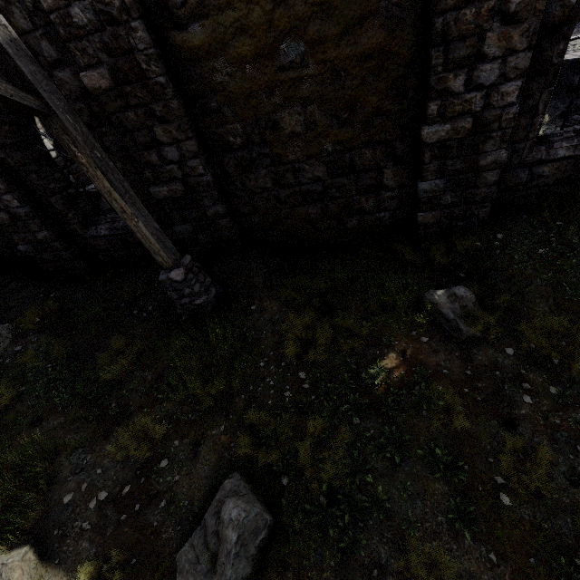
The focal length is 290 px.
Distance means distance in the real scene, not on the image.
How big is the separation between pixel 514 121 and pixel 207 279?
19.5 ft

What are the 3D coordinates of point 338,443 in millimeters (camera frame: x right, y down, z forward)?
(677, 2146, 4051)

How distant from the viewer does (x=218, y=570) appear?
3.28 m

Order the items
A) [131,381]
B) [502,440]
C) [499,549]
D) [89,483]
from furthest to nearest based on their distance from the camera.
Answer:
[131,381] → [89,483] → [502,440] → [499,549]

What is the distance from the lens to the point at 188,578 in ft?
11.0

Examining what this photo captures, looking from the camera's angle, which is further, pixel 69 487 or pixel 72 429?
pixel 72 429

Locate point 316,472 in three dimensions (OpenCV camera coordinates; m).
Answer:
(0.36, 2.45, 3.88)

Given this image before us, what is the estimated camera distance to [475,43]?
13.0 feet

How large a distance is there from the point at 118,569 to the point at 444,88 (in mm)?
7658

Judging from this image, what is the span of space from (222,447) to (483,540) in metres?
3.46

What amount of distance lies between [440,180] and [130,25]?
5.52m

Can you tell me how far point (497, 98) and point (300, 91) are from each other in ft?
9.96

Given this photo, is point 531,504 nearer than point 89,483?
Yes

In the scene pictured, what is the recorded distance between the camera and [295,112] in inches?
201

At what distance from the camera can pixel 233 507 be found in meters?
3.51

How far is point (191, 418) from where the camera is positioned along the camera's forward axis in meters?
4.86

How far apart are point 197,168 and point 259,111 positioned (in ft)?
5.21

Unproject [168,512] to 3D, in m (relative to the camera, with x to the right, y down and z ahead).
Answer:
(-1.65, 3.01, 3.93)

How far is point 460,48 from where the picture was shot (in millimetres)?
4020

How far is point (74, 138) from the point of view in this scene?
382 centimetres

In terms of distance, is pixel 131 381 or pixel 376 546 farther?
pixel 131 381

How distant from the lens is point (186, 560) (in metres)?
3.47

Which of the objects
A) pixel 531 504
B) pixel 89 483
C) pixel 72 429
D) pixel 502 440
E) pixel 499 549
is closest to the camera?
pixel 499 549
